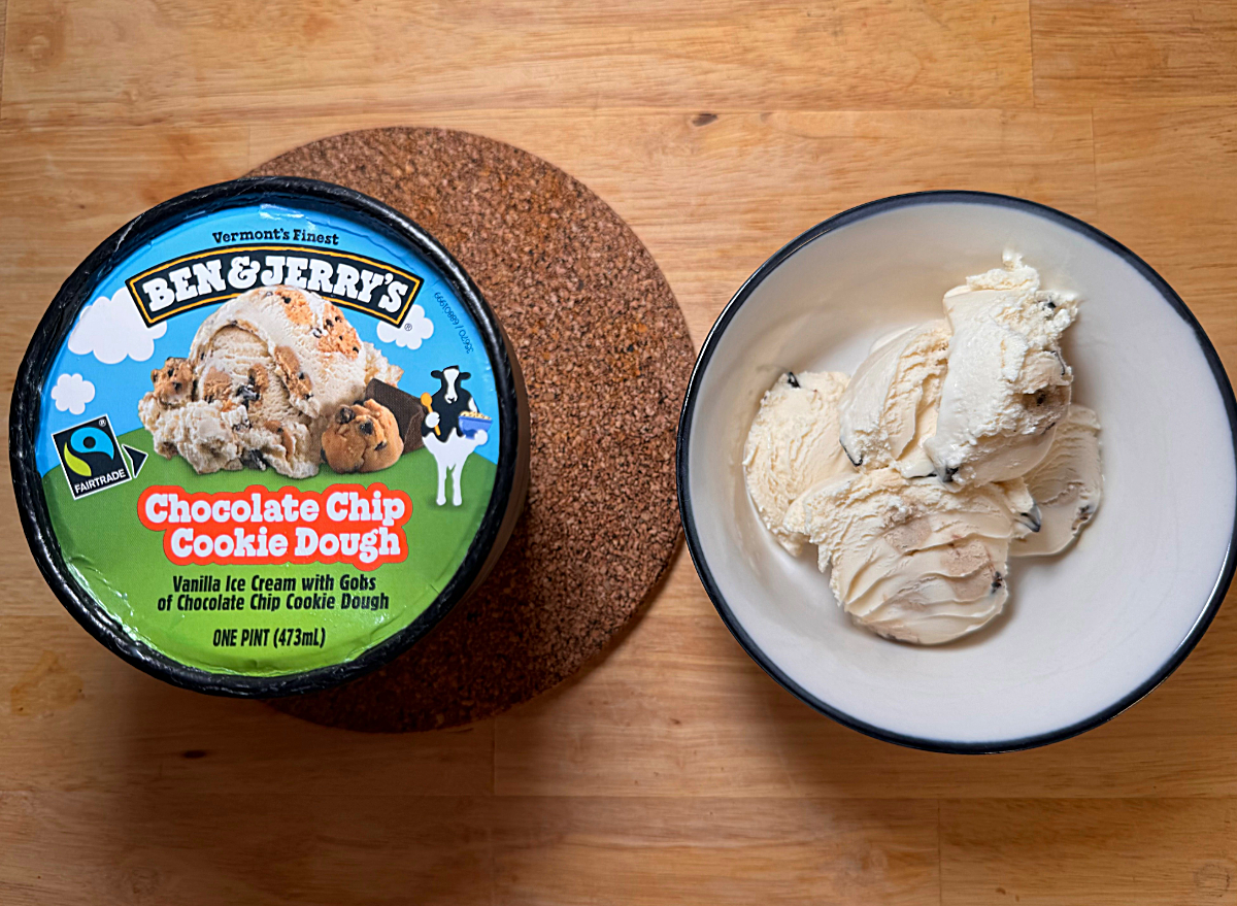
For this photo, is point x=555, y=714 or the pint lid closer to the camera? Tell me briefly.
Looks like the pint lid.
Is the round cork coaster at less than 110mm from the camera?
No
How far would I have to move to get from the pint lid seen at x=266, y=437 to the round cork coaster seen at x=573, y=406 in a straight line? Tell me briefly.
It comes to 83mm.
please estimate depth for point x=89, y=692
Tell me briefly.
That's 270mm.
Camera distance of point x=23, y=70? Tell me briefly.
278mm from the camera.
